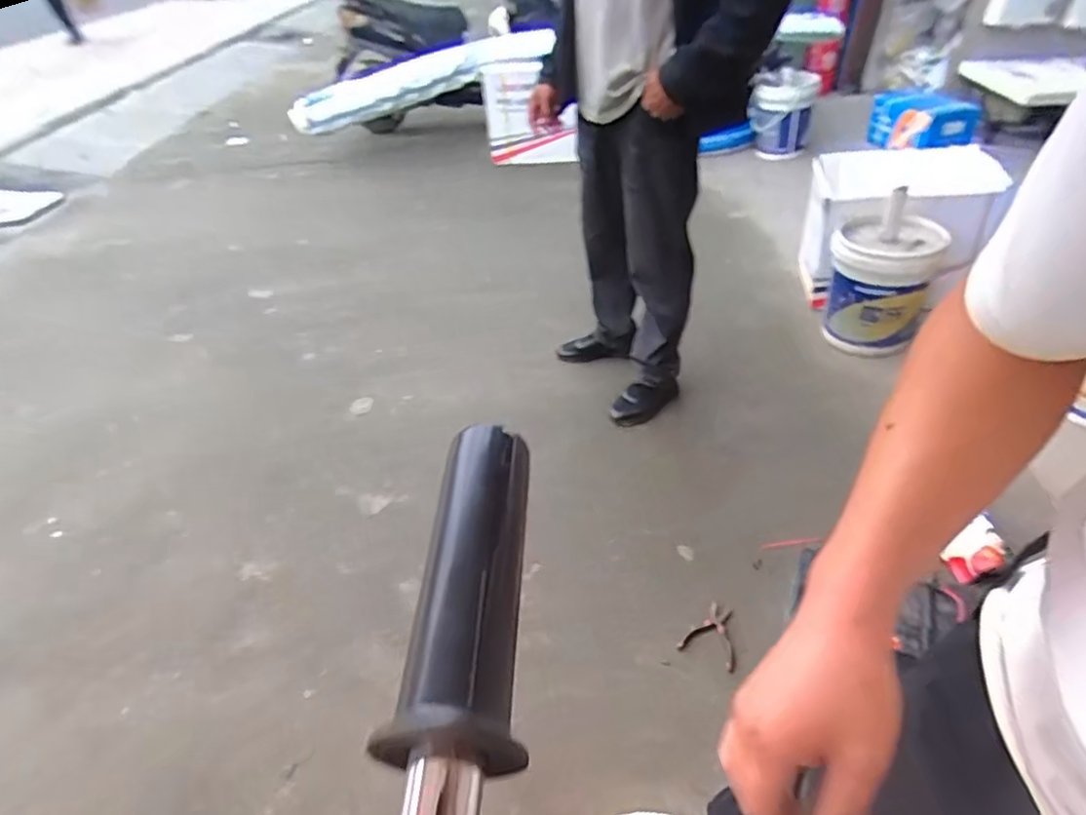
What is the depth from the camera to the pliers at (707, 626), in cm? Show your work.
Edge pixels: (676, 644), (735, 669)
True size across the view ≈ 13.6 cm
Size in the image = sqrt((735 - 676)^2 + (669 - 644)^2) = 64 px
Focal length ≈ 610 px
Distance = focal length * true size / size in the image = 610 * 13.6 / 64 = 129.6 cm
